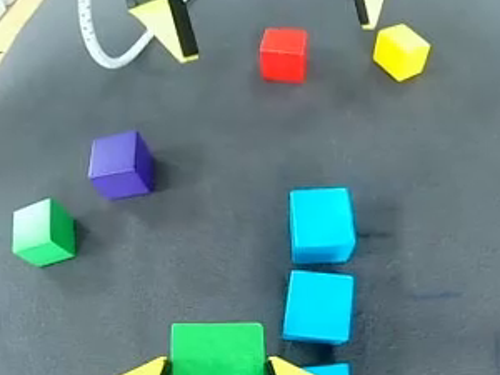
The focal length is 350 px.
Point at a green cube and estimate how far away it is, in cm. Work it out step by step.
Position in the image: (217, 369)
Edge pixels: (172, 369), (264, 369)
Size in the image = 264 - 172 = 92 px
True size: about 2.7 cm
Depth = focal length * true size / size in the image = 350 * 2.7 / 92 = 10.3 cm
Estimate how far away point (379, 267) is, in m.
0.183
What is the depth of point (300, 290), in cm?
15.6
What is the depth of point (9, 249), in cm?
22.1
